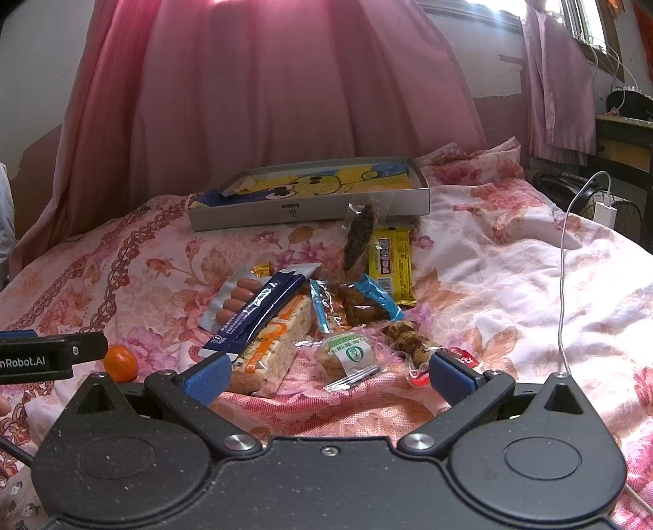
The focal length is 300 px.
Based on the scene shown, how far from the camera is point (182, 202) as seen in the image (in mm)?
583

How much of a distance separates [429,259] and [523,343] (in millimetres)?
169

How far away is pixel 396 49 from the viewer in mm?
478

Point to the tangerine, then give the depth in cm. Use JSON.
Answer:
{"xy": [119, 363], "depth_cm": 23.3}

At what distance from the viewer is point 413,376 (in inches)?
8.74

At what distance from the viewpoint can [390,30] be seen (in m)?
0.458

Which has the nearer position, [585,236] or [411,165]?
[585,236]

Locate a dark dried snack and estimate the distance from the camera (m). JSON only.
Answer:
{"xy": [359, 237], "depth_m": 0.361}

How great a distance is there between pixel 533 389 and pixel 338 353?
0.555 ft

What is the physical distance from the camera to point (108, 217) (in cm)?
67.2

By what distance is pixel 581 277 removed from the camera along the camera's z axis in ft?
0.866

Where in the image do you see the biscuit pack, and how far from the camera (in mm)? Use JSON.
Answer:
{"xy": [347, 355], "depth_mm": 230}

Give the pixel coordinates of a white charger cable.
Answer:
(563,272)

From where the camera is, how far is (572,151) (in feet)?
2.009

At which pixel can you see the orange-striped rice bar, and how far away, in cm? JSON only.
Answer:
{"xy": [274, 347], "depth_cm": 24.3}

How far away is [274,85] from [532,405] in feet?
2.554

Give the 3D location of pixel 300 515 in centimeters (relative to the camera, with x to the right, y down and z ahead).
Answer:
(-0.5, 3.7, 3.7)

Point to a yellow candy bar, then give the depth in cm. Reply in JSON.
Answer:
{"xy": [390, 261], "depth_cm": 36.4}

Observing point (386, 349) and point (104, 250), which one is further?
point (104, 250)

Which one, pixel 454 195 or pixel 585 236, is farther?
pixel 454 195

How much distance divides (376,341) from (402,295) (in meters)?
0.081

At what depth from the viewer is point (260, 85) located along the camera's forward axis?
61.8cm

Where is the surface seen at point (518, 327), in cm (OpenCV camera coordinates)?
(18.1, 4.4, 24.9)
